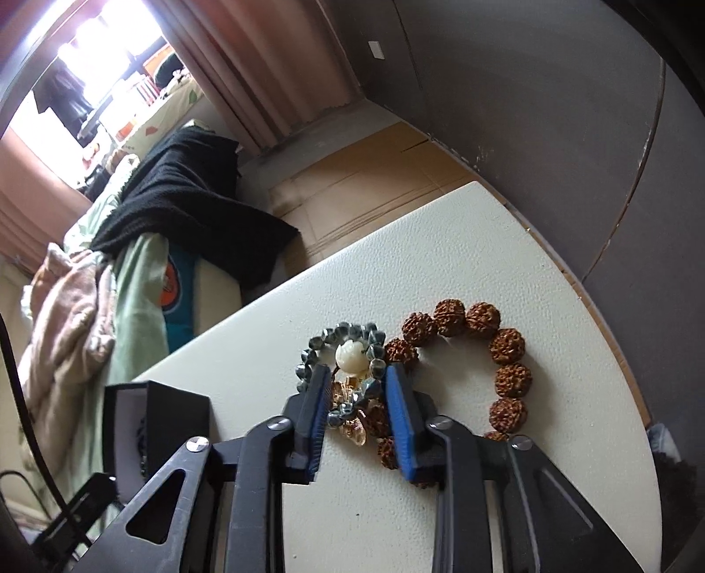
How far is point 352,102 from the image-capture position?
1164 millimetres

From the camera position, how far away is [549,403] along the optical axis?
0.343 ft

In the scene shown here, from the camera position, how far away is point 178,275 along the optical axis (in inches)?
19.75

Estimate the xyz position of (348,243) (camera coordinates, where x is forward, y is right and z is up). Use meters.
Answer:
(0.783, -0.025, 0.173)

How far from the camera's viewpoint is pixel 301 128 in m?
1.21

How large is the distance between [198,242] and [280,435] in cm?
62.7

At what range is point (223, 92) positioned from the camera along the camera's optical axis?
0.85 m

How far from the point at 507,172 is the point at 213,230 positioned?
0.77 metres

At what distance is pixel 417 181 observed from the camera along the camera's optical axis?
79.5 cm

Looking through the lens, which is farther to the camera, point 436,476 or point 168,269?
point 168,269

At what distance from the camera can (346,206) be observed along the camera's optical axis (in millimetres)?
856

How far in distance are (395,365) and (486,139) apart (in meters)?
0.73

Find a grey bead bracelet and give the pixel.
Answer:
[342,332]

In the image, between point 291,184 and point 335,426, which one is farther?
point 291,184

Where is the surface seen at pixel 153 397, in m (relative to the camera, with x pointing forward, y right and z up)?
(0.134, -0.133, -0.062)

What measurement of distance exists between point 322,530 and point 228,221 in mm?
699

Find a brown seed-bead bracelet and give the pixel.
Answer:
(502,344)

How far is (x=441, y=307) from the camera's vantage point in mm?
130

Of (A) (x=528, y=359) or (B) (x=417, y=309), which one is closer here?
(A) (x=528, y=359)
